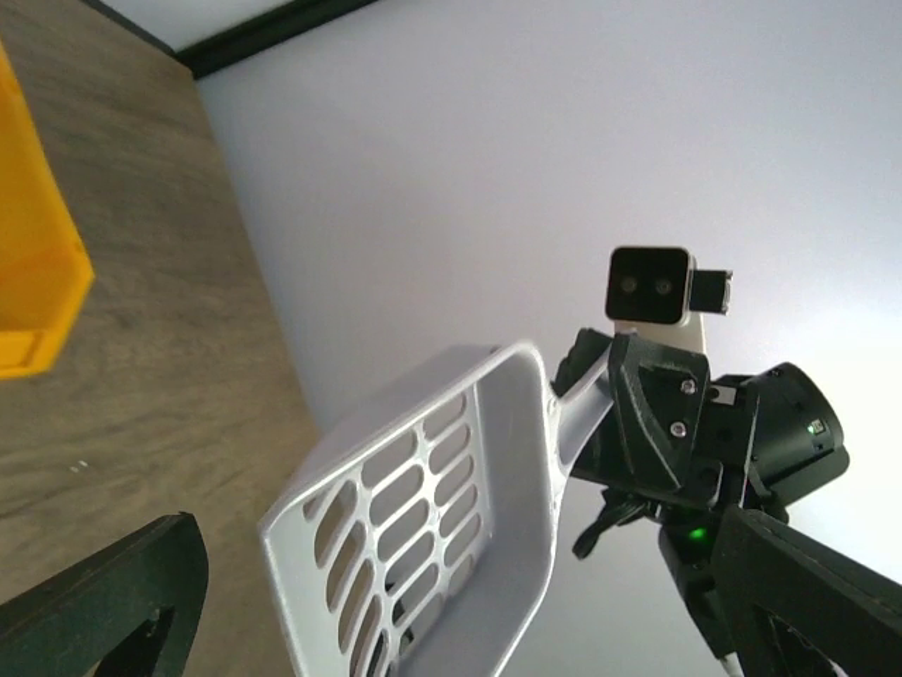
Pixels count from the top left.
**Question:** For a robot that picked up the white slotted plastic scoop at (409, 536), which way would it carry it to reach the orange bin at (45, 267), left or right in the frame?
**Answer:** Left

**Question:** If the gripper moves 50 centimeters straight forward, do its fingertips overshoot the position level with the orange bin at (45, 267)? Yes or no?
**Answer:** Yes

**Question:** Thinking about the white slotted plastic scoop at (409, 536), would the orange bin at (45, 267) need to go farther away from the camera or closer to the camera to end up in the same spot?
**Answer:** Closer

